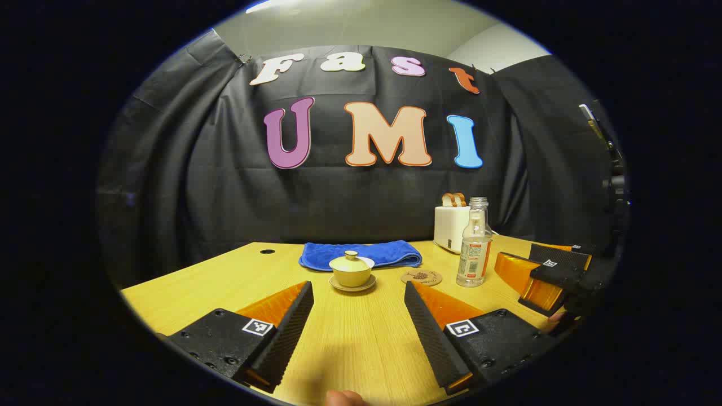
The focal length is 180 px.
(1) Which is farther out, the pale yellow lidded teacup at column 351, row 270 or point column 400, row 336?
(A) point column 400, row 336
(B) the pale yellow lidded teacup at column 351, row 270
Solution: B
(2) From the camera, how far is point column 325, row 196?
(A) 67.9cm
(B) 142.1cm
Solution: A
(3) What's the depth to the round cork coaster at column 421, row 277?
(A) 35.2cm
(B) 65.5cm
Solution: A
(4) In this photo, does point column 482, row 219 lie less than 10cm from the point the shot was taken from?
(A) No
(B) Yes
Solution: A
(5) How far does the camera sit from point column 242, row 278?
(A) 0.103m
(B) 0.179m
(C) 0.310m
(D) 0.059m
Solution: C
